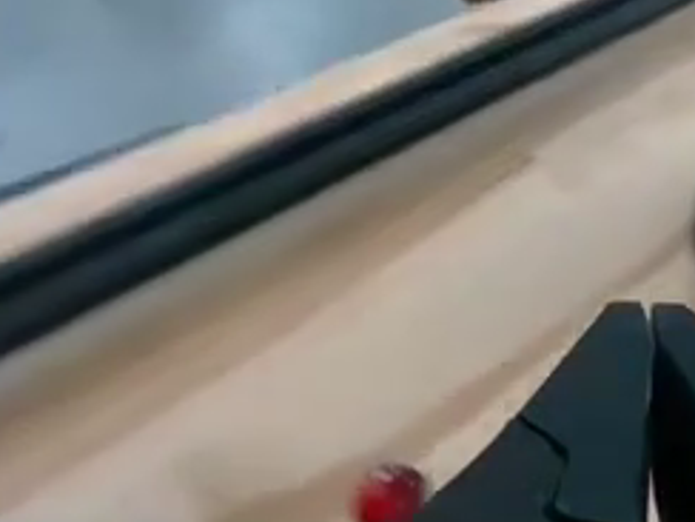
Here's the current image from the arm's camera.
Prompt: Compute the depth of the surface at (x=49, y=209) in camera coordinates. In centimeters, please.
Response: 32.3

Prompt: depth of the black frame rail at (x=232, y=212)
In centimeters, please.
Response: 33.0

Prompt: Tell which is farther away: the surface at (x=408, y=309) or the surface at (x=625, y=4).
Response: surface at (x=625, y=4)

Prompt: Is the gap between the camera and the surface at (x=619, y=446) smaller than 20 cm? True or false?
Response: true

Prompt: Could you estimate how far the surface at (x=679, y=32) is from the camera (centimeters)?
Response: 43.9

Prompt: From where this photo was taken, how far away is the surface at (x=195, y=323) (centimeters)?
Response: 32.2

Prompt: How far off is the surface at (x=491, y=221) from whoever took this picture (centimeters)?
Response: 36.2

